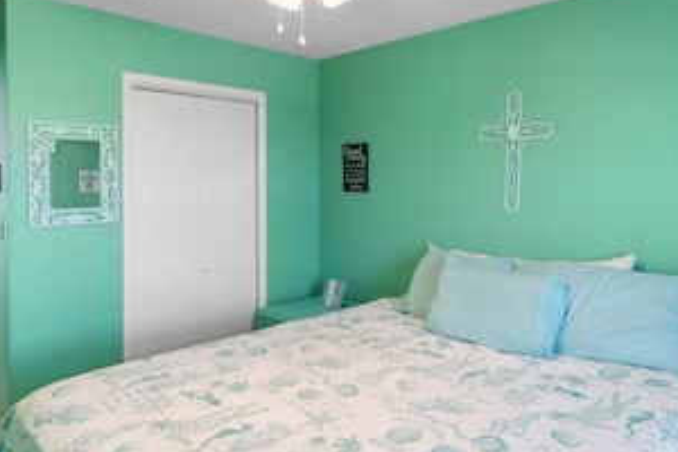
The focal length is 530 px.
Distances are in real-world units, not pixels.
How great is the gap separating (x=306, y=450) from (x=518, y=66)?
7.05ft

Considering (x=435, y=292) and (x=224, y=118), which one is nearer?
(x=435, y=292)

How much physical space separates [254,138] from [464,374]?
235cm

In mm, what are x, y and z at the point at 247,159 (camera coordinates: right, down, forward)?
(-585, -479, 3753)

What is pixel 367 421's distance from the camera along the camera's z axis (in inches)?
66.2

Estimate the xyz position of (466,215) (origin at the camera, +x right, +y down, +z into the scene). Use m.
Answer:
(0.78, -0.07, 3.04)

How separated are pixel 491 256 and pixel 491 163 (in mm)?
522

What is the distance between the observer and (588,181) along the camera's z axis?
2.46 meters

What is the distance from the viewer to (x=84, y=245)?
10.1ft

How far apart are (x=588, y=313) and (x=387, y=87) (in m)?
1.98

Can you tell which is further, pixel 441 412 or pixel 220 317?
pixel 220 317

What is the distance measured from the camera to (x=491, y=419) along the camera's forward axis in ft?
5.37

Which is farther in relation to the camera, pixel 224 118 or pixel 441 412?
pixel 224 118

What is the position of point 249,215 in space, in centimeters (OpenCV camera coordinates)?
(-57, -9, 380)

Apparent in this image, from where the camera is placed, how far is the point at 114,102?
309 cm

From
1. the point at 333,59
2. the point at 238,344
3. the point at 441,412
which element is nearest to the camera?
the point at 441,412

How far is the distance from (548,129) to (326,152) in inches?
71.4

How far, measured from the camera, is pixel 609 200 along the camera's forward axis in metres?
2.39

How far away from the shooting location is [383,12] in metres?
2.81

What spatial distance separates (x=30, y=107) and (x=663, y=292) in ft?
9.97

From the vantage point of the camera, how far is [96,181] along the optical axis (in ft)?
10.1

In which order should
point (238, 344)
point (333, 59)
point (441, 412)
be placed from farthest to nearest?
point (333, 59), point (238, 344), point (441, 412)

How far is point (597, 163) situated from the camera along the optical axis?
95.1 inches
